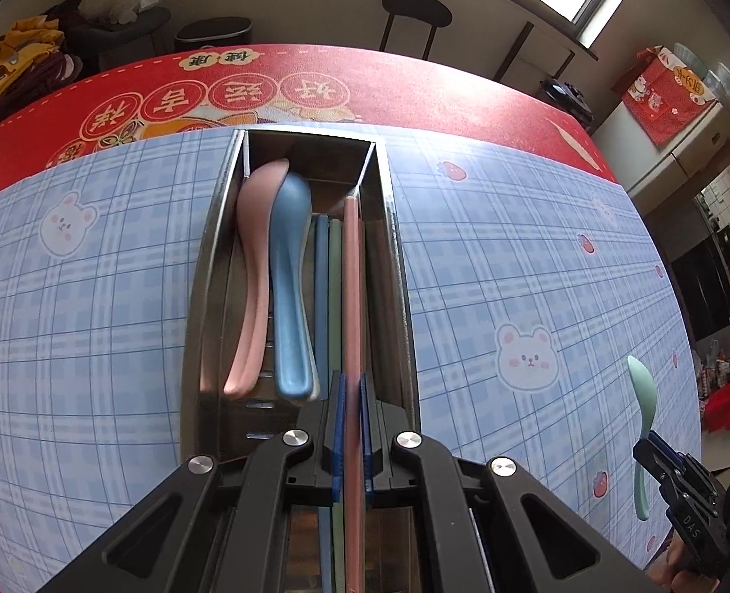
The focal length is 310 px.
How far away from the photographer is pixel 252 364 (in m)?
0.134

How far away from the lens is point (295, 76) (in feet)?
0.871

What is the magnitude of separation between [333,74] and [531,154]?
262 mm

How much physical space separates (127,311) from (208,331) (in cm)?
7.0

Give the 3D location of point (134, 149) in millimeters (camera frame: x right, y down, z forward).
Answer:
(-189, -123, 179)

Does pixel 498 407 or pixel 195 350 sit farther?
pixel 498 407

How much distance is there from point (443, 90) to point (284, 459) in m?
0.428

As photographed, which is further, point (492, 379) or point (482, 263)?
point (482, 263)

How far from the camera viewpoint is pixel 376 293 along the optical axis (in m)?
0.159

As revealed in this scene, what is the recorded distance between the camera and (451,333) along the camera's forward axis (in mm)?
187

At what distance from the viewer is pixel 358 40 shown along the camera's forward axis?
82.2 cm

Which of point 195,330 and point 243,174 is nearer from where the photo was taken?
point 195,330

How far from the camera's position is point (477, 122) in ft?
1.033

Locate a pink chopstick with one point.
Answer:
[351, 287]

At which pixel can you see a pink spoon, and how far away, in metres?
(252, 247), 0.156 metres

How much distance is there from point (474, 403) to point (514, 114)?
16.82 inches

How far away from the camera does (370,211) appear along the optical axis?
7.00 inches

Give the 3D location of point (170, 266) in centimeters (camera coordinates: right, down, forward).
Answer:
(-11.5, -1.8, 15.5)

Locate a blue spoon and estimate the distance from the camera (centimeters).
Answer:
(290,278), 15.7 centimeters

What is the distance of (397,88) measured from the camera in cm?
30.0
